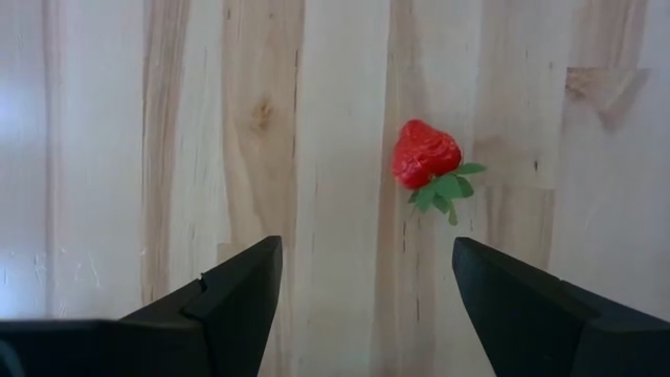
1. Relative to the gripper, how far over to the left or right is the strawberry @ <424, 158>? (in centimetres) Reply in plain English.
For the strawberry @ <424, 158>: 2.9 cm right.
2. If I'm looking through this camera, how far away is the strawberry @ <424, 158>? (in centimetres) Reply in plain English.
It's about 15.4 cm away.
